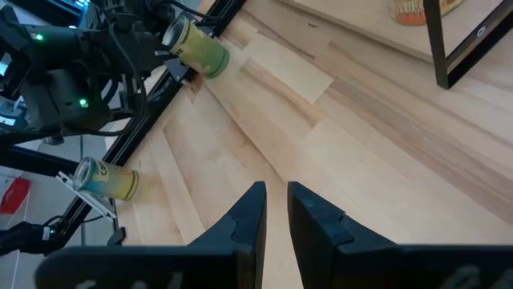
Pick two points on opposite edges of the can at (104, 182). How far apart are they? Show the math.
Real span ≈ 6.0 cm
Edges: (101, 195), (110, 165)
Span in the image = √((110 − 101)² + (195 − 165)²) = 31 px
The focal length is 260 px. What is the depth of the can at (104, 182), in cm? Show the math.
Distance from the camera = focal length × real span ÷ span in the image = 260 × 6.0 ÷ 31 = 50.3 cm
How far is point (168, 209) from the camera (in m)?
0.446
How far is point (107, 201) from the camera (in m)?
0.574
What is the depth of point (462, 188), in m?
0.214
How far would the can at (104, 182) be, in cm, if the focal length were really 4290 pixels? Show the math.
Distance from the camera = focal length × real span ÷ span in the image = 4290 × 6.0 ÷ 31 = 830.3 cm
